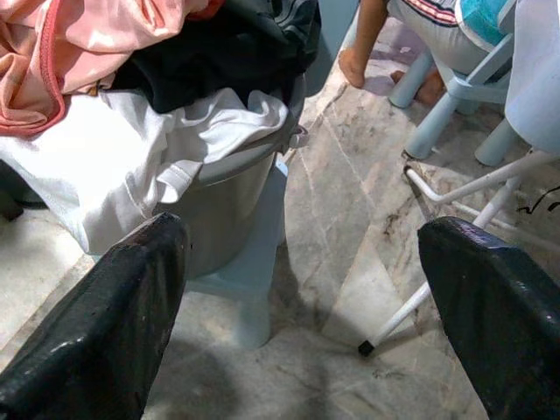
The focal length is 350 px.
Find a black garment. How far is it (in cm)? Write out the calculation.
Location: (257, 44)
Opposite edges: (120, 67), (318, 37)
Size in the image = √((318 - 120)² + (67 - 37)²) = 200 px
True size ≈ 16.8 cm
Distance from the camera = focal length × true size / size in the image = 350 × 16.8 / 200 = 29.4 cm
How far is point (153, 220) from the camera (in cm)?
9.4
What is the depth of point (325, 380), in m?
0.74
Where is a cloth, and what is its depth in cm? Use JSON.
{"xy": [117, 157], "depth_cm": 24.6}
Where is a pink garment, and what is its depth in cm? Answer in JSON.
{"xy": [61, 47], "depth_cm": 25.2}
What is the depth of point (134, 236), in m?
0.08
